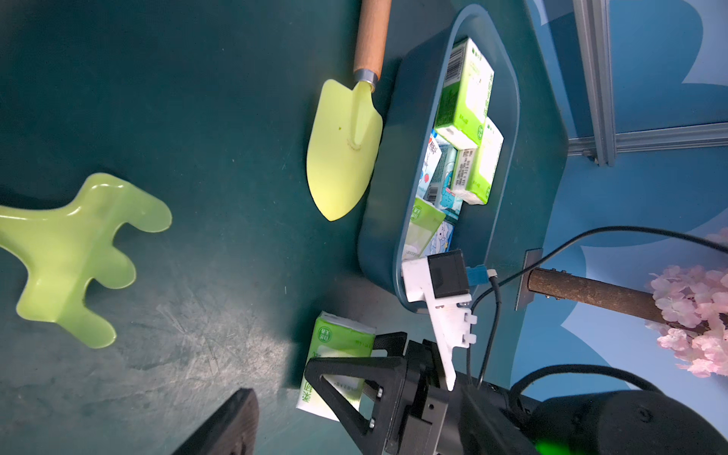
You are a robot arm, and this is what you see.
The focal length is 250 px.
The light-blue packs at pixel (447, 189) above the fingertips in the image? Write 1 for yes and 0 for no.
1.
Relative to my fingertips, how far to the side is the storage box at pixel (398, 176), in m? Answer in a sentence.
The lateral shift required before the jaws line up with the storage box at pixel (398, 176) is 0.033 meters right.
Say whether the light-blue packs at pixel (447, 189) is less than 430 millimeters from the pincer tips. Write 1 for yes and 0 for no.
1
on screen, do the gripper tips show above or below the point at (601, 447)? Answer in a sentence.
The gripper tips appear above the point at (601, 447) in the image.
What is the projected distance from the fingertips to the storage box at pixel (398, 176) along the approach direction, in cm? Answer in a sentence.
Looking down the gripper's axis, the fingertips are behind the storage box at pixel (398, 176) by 15.3 centimeters.
